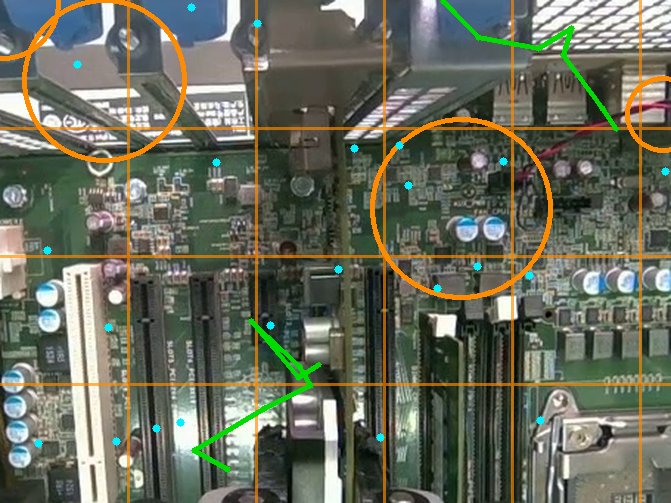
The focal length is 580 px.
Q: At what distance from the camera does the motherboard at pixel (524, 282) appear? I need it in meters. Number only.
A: 0.215
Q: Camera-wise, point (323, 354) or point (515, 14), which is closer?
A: point (515, 14)
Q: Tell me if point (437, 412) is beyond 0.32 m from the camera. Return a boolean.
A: false
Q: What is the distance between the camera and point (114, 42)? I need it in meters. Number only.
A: 0.090
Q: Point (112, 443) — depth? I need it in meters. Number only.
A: 0.197
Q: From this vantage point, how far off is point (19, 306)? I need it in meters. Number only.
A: 0.194
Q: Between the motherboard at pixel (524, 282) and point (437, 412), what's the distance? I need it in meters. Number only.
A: 0.056
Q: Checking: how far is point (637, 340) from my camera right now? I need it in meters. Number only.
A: 0.220
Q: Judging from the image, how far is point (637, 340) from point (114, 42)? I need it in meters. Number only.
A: 0.206
